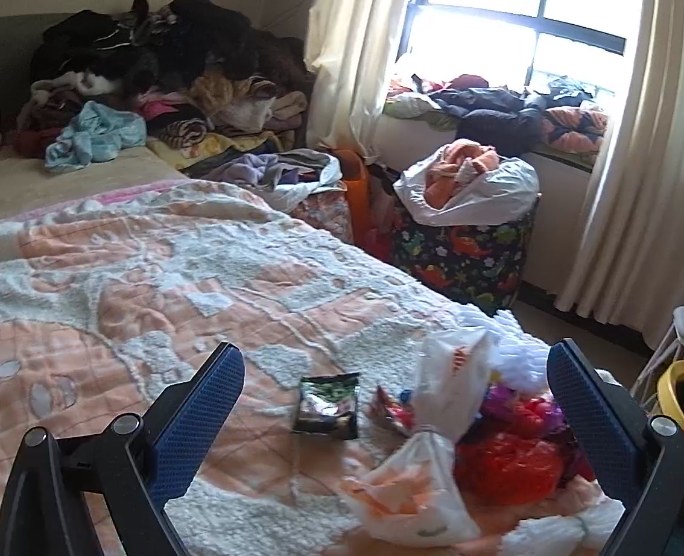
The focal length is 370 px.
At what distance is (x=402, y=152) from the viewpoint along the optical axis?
1710mm

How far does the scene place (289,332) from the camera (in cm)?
35.9

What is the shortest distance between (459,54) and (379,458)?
2453 mm

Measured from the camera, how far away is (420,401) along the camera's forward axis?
0.24 m

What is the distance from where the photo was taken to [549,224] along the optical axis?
131.6 centimetres

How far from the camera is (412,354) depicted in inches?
14.31

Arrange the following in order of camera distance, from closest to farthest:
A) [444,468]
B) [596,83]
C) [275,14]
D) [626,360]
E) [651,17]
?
[444,468] → [651,17] → [626,360] → [596,83] → [275,14]

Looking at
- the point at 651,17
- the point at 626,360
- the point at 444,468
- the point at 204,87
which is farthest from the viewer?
the point at 204,87

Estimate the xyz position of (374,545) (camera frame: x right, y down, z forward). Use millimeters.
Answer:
(13, 162, 181)

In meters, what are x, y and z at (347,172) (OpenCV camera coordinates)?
(0.020, -0.464, 1.593)

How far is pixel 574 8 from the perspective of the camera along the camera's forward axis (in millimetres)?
1414

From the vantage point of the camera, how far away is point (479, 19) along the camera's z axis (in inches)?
71.83

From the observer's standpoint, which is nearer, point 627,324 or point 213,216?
point 213,216

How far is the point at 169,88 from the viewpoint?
1.28 m

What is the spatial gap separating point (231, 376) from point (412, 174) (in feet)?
3.98

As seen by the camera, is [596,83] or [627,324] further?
[596,83]

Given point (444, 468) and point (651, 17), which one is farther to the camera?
point (651, 17)

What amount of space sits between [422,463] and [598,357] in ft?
4.44

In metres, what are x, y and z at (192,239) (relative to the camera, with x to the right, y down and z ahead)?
(-0.224, -0.053, 0.518)

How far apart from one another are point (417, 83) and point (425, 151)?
561mm

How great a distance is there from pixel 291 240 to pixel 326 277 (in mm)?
131

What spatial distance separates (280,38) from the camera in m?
1.73

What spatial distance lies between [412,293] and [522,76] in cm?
204.7
